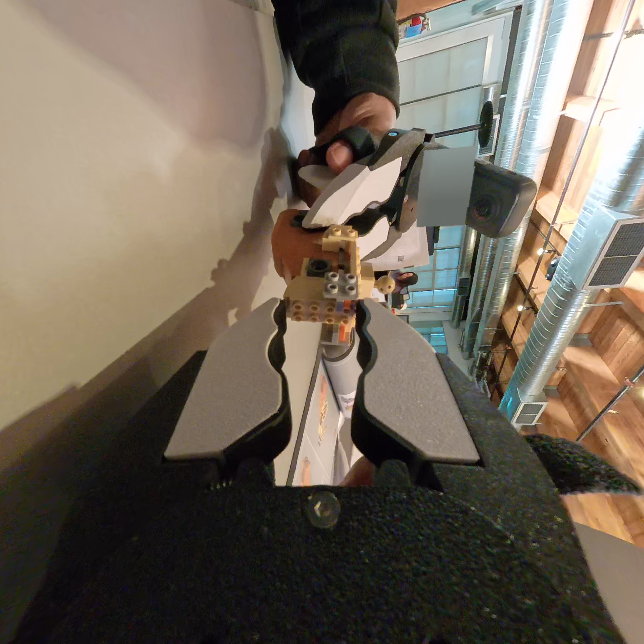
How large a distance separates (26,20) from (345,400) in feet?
1.14

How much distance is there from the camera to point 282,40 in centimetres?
24.7

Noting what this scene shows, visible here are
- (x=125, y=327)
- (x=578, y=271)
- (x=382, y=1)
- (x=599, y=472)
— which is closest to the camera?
(x=599, y=472)

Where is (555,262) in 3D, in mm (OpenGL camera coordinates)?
(2823, 716, -3294)

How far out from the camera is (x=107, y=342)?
0.09 meters

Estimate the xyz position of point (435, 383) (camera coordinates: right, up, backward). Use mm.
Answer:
(34, -18, -81)

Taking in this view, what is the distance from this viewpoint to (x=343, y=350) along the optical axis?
0.32 metres

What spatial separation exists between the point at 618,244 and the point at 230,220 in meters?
3.27

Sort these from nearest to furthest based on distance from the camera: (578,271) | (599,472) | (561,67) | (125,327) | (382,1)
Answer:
(599,472) → (125,327) → (382,1) → (578,271) → (561,67)

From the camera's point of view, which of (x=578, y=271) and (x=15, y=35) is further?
(x=578, y=271)

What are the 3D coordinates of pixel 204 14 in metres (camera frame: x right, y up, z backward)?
(-0.062, 0.160, -0.142)

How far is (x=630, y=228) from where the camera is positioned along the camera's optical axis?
2131mm

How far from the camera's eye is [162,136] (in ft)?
0.37

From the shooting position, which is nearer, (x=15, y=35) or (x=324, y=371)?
(x=15, y=35)

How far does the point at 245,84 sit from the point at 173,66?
0.252ft

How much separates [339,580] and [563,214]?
209.58 inches

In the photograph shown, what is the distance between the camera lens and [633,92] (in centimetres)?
205.7

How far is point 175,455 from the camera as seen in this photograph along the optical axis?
62 mm

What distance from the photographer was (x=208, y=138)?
0.14 m

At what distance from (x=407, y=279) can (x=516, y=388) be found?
232.2 centimetres

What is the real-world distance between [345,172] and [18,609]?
216 millimetres

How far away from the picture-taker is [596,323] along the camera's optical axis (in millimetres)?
3599

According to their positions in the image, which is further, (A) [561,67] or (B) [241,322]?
(A) [561,67]
